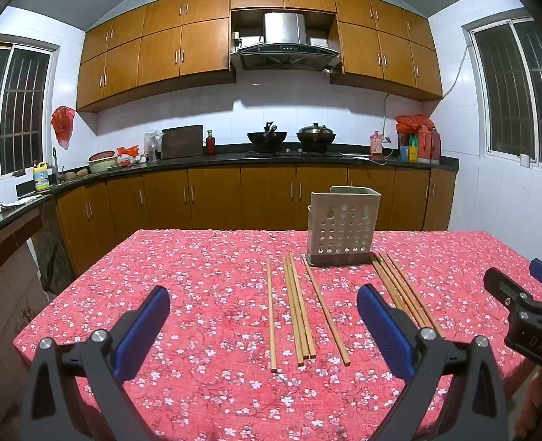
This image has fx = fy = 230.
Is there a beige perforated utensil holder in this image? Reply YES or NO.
YES
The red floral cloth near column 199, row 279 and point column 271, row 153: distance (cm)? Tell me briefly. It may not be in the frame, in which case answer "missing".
141.2 centimeters or so.
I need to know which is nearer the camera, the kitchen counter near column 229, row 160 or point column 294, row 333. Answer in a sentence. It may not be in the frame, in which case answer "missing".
Point column 294, row 333 is in front.
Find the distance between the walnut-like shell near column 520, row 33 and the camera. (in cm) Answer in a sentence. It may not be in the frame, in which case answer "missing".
missing
